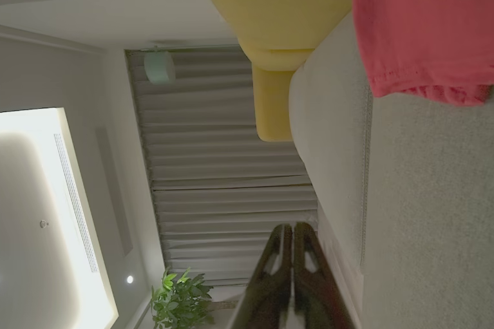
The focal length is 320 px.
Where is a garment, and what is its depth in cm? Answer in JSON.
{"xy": [473, 17], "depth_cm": 13.4}
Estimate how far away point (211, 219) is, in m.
4.005
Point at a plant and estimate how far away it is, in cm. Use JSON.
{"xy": [181, 299], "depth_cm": 340.9}
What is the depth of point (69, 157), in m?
2.847
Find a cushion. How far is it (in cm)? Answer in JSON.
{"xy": [330, 100], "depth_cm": 71.2}
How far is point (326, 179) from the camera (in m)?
0.801
